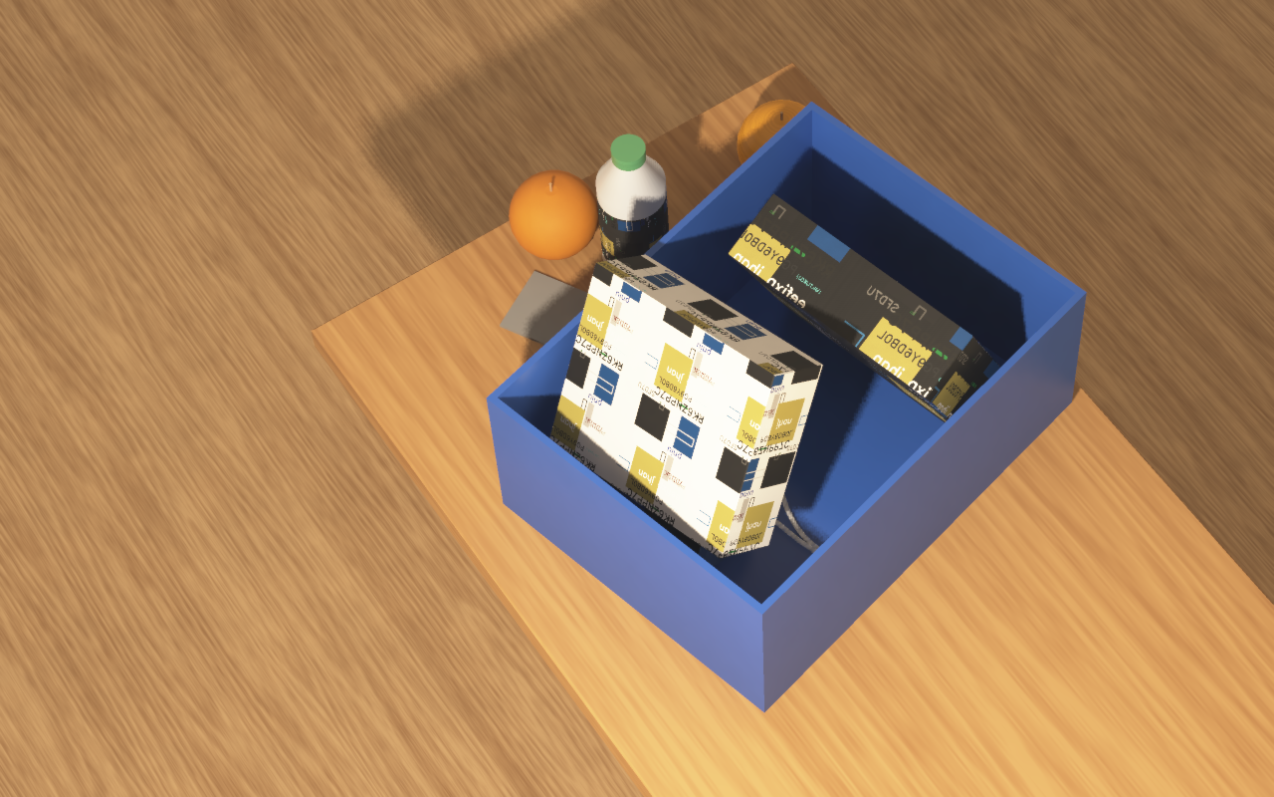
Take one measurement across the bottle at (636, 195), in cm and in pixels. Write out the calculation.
Actual size ≈ 5.9 cm
Edges: (598, 199), (666, 193)
Size in the image = √((666 − 598)² + (199 − 193)²) = 68 px
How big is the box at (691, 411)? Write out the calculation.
Actual size ≈ 21.4 cm
Edges: (575, 339), (789, 472)
Size in the image = √((789 − 575)² + (472 − 339)²) = 252 px
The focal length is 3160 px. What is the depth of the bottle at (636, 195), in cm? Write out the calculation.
Depth = focal length × actual size / size in the image = 3160 × 5.9 / 68 = 274.2 cm
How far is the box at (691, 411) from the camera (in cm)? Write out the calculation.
Depth = focal length × actual size / size in the image = 3160 × 21.4 / 252 = 268.3 cm
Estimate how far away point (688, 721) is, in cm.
258.9
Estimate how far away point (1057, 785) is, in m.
2.544
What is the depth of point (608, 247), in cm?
279.6
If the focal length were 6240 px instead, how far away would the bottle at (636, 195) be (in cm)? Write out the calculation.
Depth = focal length × actual size / size in the image = 6240 × 5.9 / 68 = 541.4 cm
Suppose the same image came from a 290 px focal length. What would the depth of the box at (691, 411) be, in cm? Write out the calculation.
Depth = focal length × actual size / size in the image = 290 × 21.4 / 252 = 24.6 cm
